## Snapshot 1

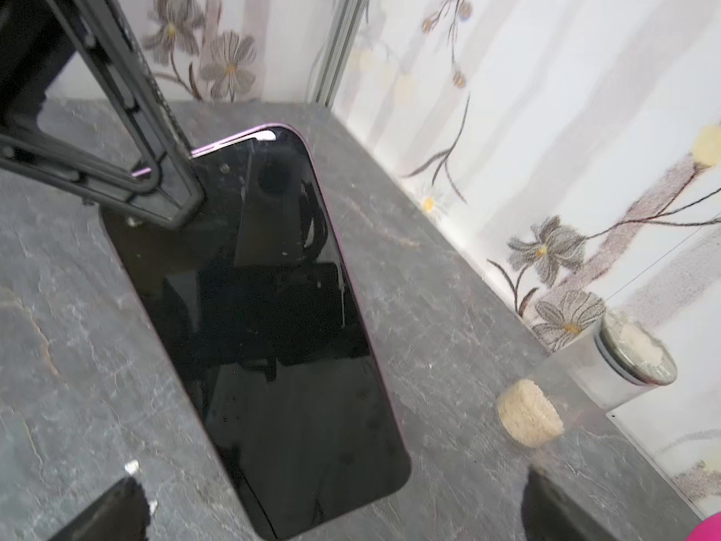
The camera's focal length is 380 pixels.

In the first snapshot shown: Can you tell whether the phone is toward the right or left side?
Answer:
Left.
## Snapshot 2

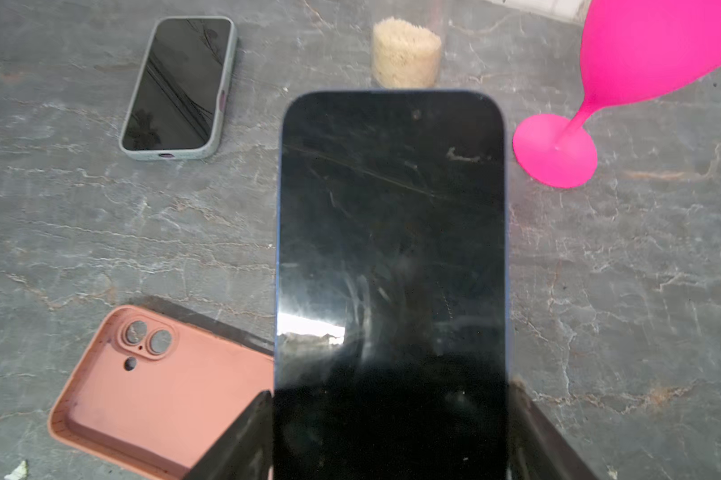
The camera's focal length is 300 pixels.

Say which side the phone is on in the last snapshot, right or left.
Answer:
Left.
